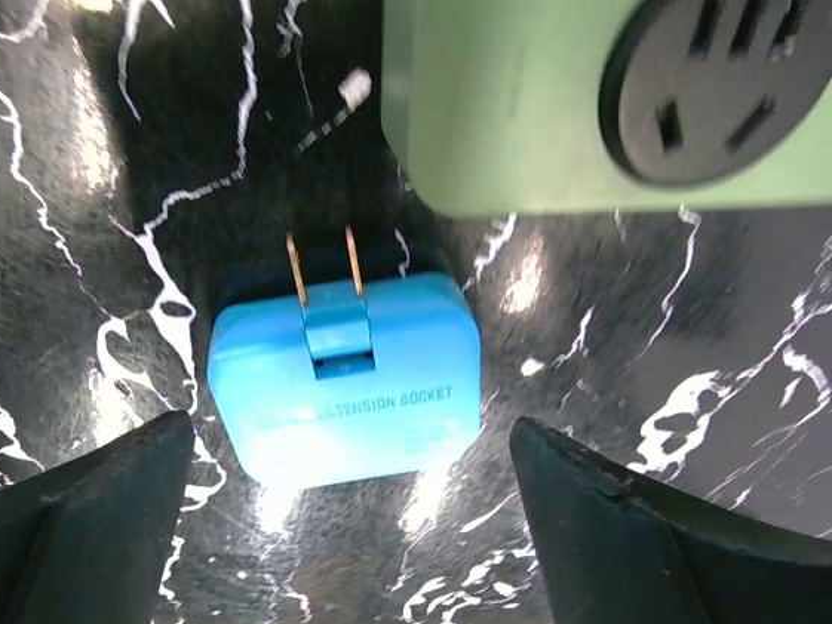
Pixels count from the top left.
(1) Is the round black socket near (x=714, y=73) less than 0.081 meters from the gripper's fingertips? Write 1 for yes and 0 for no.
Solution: 0
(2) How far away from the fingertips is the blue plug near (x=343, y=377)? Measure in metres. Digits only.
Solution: 0.02
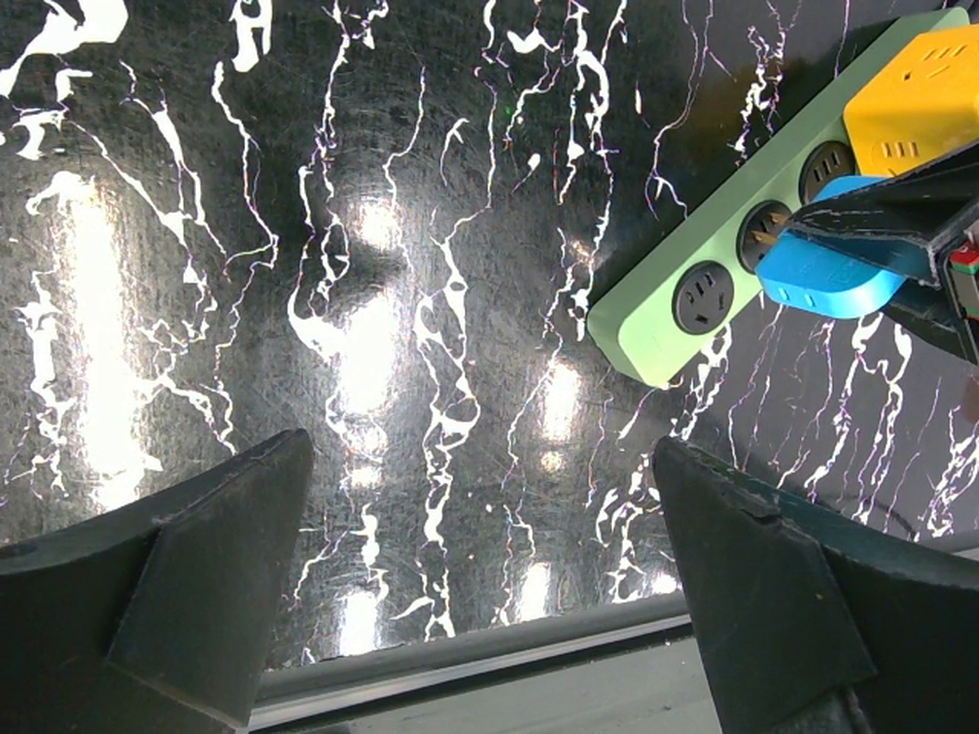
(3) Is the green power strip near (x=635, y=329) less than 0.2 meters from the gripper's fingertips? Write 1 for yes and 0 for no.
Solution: 1
